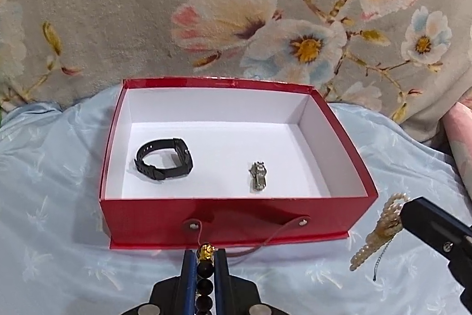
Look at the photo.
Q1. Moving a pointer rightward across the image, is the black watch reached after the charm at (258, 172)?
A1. No.

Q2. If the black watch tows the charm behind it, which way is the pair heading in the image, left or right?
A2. Left.

